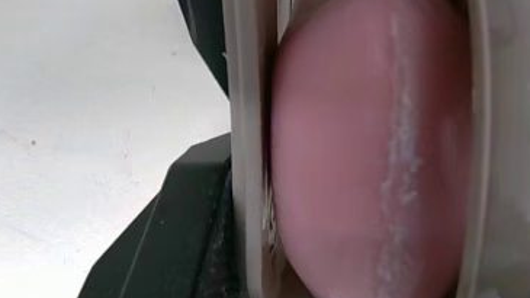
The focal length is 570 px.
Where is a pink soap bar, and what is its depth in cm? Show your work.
Location: (371, 76)
Endpoints: (272, 116), (469, 116)
Size in the image = 469 - 272 = 197 px
Real size ≈ 2.1 cm
Depth = focal length · real size / size in the image = 570 · 2.1 / 197 = 6.1 cm
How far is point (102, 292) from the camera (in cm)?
6.0
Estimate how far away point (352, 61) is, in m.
0.058
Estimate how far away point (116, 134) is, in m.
0.141
